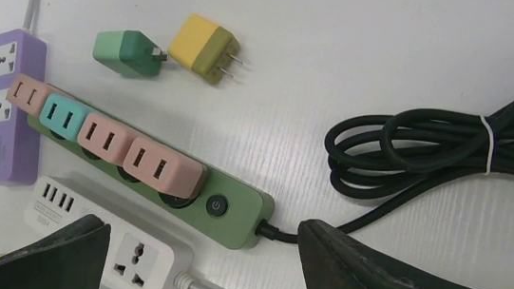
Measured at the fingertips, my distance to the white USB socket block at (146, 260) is 0.144 meters.
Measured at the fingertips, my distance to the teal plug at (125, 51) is 0.205 meters.
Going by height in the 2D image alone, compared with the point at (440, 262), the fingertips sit higher.
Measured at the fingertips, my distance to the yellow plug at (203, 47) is 0.185 meters.
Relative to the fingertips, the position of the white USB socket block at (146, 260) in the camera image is lower.
